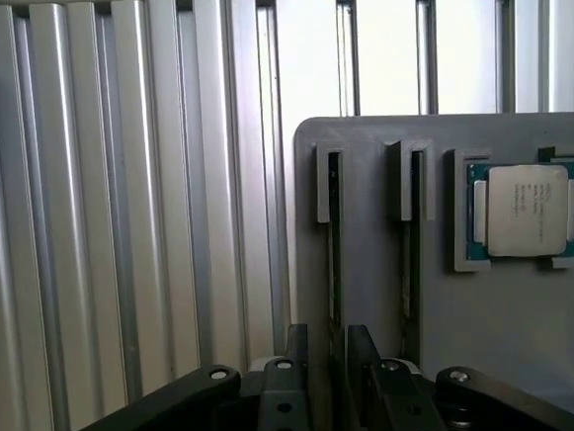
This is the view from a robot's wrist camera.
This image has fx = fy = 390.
- Is there a processor chip in view? Write 1 for yes and 0 for no.
- 1
- What's the distance from my viewpoint to point <309, 310>? Say it as you would aloud.
- twenty centimetres
- depth of the grey holder at <515, 319>
Say it as you would aloud.
- nineteen centimetres
- I'd like the distance from the camera to point <271, 246>. Say it as you would aloud.
- twenty centimetres
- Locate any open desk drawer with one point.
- no open desk drawer visible
